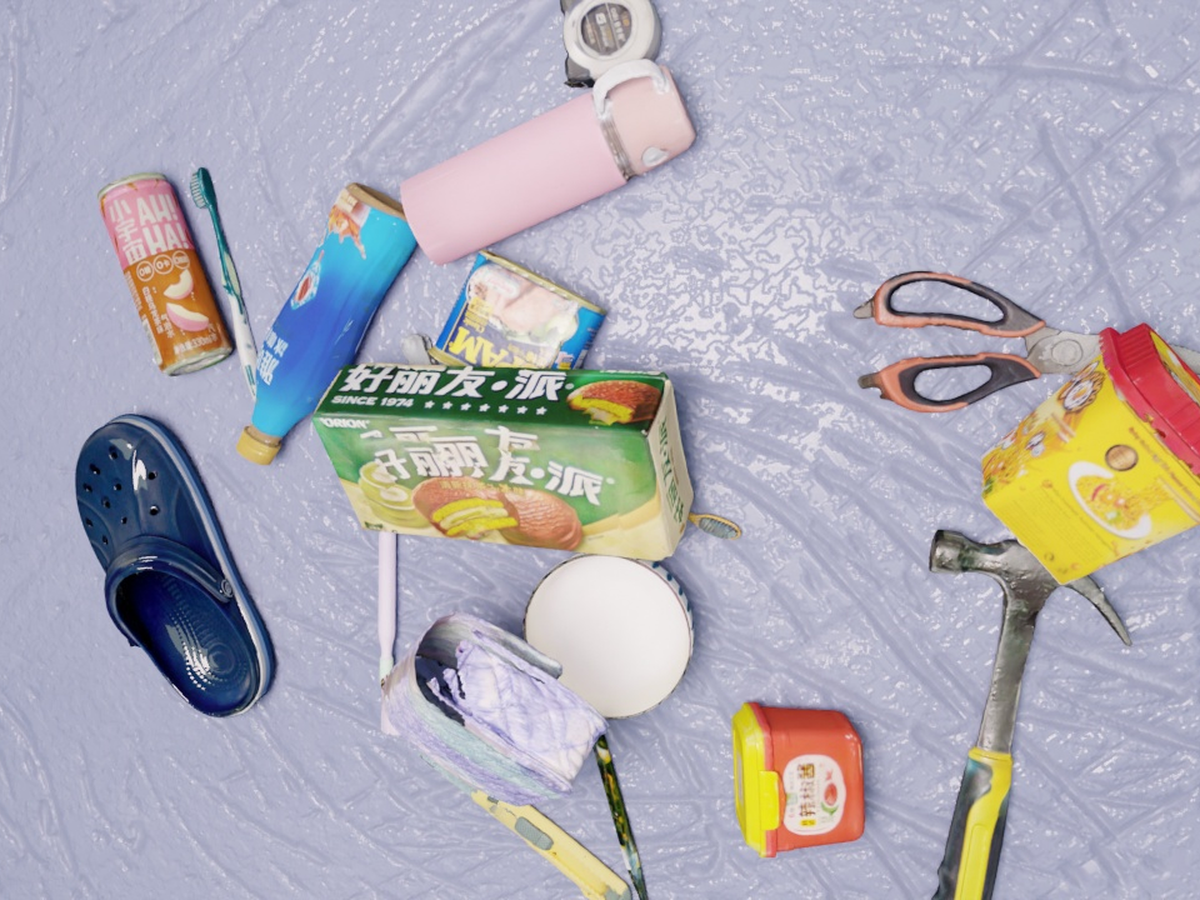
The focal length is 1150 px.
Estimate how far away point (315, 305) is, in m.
0.81
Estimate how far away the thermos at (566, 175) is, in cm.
77.2
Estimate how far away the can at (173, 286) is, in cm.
87.6
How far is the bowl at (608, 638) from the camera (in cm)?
80.3
